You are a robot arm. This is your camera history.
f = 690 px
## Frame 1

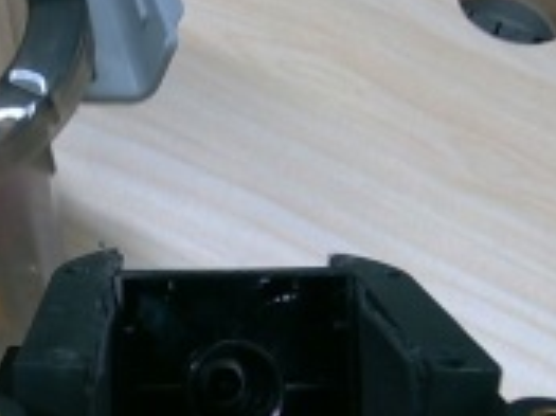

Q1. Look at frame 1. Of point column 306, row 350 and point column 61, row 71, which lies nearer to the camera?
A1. point column 306, row 350

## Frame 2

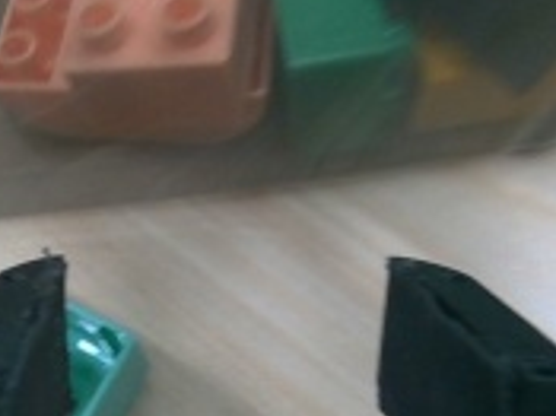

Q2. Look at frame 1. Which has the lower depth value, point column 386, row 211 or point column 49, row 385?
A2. point column 49, row 385

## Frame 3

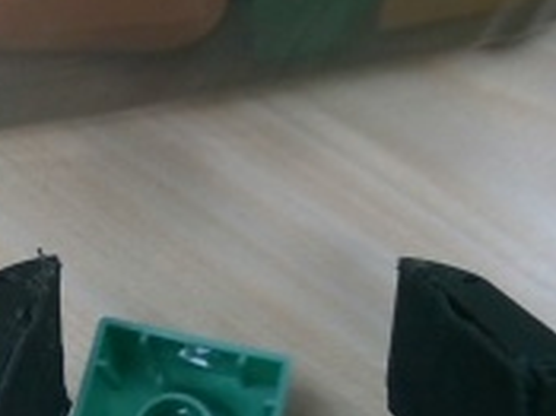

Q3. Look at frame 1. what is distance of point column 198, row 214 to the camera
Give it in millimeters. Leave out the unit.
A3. 252

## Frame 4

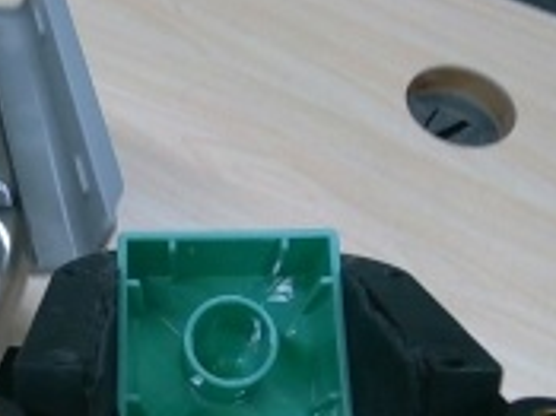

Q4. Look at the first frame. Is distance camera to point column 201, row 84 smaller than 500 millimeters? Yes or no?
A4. Yes.

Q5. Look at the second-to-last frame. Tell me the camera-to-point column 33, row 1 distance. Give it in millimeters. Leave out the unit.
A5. 126

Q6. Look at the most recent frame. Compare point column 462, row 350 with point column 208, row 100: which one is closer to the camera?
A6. point column 462, row 350

